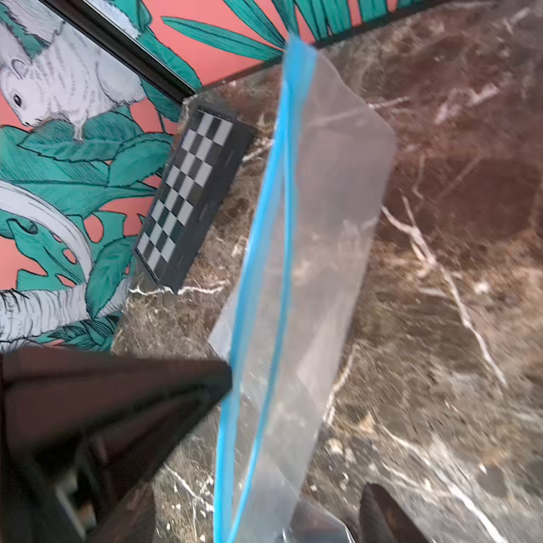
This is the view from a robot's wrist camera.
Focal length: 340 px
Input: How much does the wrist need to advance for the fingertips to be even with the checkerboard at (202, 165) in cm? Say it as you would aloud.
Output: forty-three centimetres
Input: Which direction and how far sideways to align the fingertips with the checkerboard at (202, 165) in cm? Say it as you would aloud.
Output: left by seven centimetres
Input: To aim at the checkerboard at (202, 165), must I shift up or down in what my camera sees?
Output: up
